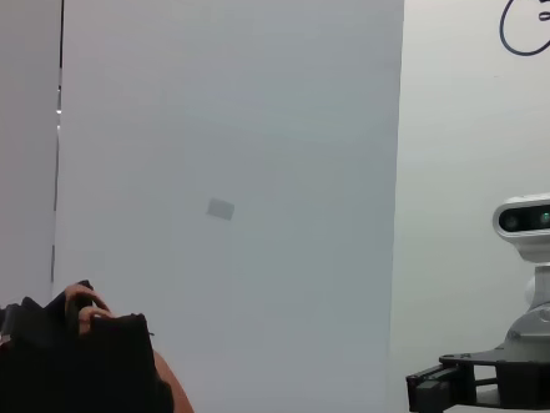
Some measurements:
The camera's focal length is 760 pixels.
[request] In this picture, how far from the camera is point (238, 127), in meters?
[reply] Around 0.85 m.
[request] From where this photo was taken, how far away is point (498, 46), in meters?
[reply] Around 2.25 m.
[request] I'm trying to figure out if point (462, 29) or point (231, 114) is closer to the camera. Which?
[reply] Point (231, 114).
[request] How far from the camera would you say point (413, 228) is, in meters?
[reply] Around 2.23 m.
